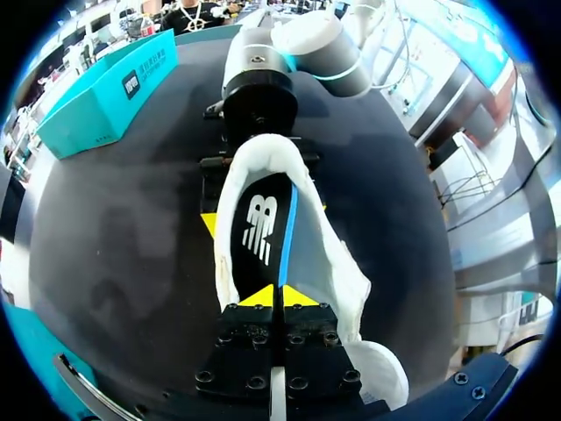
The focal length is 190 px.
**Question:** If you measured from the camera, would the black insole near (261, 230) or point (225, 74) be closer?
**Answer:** The black insole near (261, 230).

